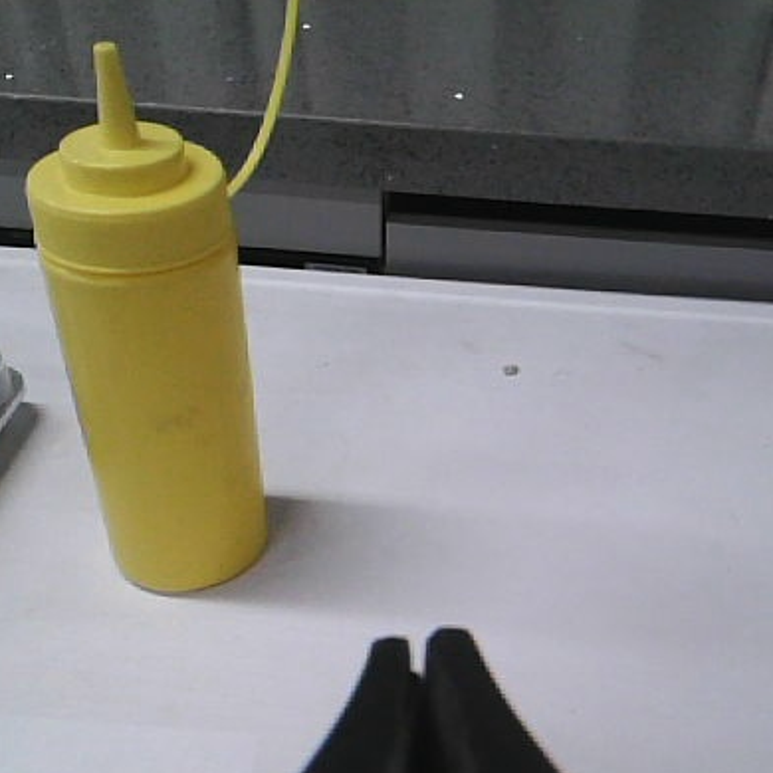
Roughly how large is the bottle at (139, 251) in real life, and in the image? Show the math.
Real span ~ 19.8 cm
Edge pixels: (98, 45), (206, 585)
Span in the image = sqrt((206 - 98)**2 + (585 - 45)**2) = 551 px
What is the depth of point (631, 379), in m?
0.514
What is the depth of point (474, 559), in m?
0.409
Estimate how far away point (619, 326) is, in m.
0.555
